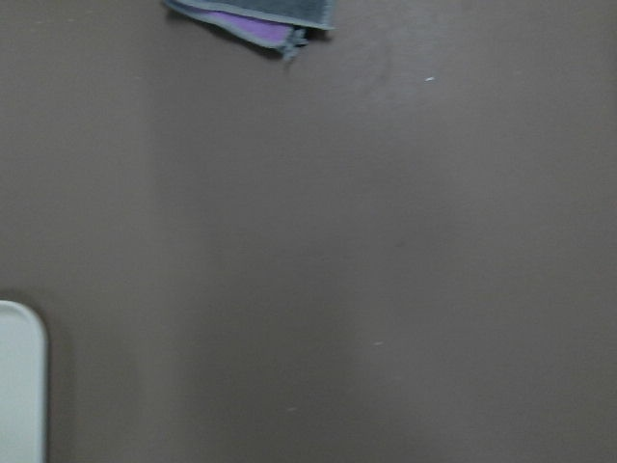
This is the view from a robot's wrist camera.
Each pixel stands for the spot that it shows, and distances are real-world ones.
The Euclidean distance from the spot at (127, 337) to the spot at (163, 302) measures 1.5 in.
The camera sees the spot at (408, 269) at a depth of 12.5 in.
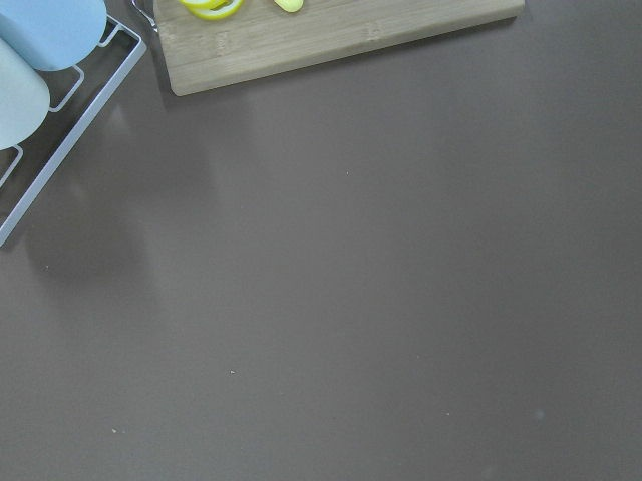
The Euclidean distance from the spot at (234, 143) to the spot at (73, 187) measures 5.8 in.
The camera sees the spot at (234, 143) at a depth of 16.6 in.
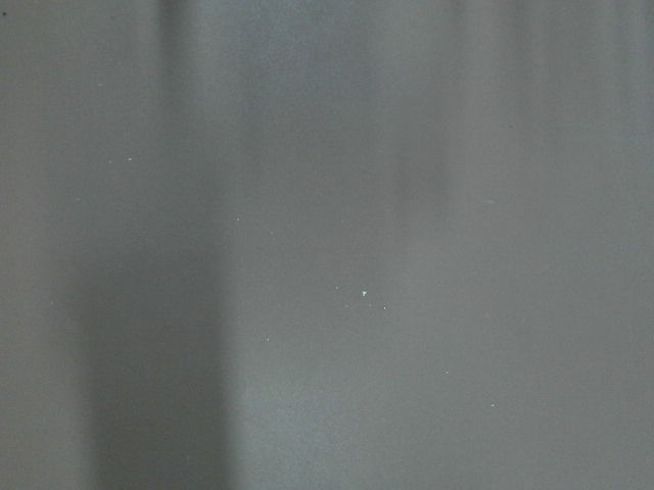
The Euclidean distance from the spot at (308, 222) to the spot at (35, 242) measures 7.2 in.
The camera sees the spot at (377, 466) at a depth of 13.0 in.
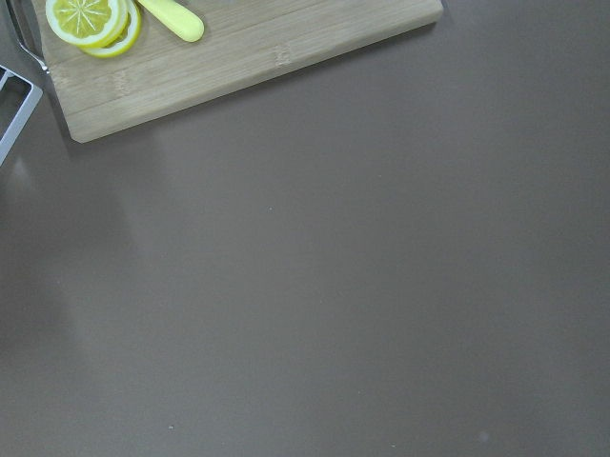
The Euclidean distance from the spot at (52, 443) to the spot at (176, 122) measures 11.3 in.
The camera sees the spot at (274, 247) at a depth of 14.9 in.
